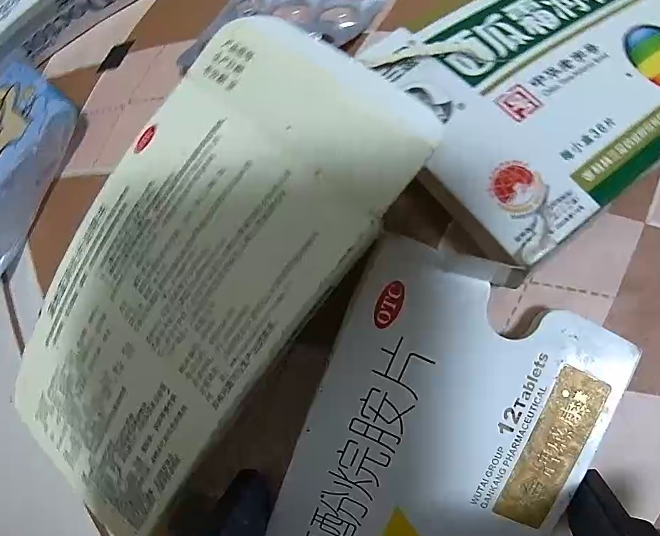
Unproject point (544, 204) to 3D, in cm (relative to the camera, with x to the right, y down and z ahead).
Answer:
(5.1, -1.7, 9.6)

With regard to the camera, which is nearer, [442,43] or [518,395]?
[518,395]

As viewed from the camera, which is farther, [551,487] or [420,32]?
[420,32]

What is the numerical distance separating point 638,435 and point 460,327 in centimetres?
6.0

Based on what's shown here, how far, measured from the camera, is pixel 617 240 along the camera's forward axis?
99mm

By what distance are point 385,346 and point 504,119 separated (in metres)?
0.066

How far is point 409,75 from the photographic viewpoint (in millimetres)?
112

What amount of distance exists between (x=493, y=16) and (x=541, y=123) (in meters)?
0.040

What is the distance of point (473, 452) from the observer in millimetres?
88

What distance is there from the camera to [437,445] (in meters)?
0.090

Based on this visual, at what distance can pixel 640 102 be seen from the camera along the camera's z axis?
9.4 cm

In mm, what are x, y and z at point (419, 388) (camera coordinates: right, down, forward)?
(20, 27, 94)

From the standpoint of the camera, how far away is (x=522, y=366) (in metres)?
0.091

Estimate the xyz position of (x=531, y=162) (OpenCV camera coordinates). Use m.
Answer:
(0.048, -0.028, 0.099)

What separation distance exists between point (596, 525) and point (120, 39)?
0.760 ft

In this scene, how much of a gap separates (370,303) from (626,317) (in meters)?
0.068

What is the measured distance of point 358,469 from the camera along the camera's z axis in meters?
0.093

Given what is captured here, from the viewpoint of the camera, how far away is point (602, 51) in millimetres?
99

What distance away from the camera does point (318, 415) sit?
3.90 inches

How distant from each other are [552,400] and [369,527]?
5.3cm

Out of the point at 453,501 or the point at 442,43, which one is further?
the point at 442,43
